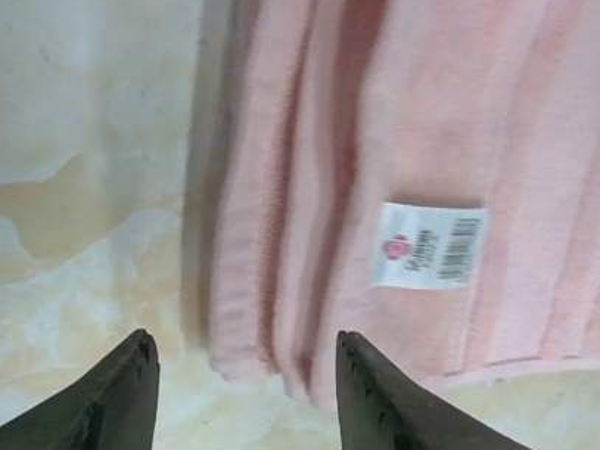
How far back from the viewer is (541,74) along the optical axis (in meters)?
0.228

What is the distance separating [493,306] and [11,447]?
206 millimetres

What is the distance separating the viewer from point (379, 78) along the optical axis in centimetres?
19.6

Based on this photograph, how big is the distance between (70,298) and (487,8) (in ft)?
0.517

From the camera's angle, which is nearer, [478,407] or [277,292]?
[277,292]

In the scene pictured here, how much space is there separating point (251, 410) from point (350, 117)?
0.112m

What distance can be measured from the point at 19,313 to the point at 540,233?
0.624ft

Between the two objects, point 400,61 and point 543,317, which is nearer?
point 400,61

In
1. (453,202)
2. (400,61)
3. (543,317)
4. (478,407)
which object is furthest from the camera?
(478,407)

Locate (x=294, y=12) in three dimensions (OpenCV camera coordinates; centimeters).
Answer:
(-0.2, -6.3, 19.3)

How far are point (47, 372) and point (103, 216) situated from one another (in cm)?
5.4

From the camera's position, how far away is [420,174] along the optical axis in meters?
0.215

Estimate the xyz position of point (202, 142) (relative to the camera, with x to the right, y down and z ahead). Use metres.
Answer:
(-0.030, -0.025, 0.196)

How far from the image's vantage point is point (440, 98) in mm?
211

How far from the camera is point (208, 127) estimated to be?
7.70 inches

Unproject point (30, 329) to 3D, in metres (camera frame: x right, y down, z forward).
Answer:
(-0.083, 0.032, 0.187)

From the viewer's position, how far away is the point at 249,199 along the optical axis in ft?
0.665

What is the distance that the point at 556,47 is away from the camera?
22.7 centimetres

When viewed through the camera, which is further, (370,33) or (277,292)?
(277,292)

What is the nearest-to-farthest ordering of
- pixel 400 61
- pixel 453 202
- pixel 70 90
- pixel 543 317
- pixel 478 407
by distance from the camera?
1. pixel 70 90
2. pixel 400 61
3. pixel 453 202
4. pixel 543 317
5. pixel 478 407

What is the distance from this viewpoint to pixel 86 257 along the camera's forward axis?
189mm

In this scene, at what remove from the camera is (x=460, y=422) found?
3.70 inches

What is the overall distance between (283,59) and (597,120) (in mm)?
127
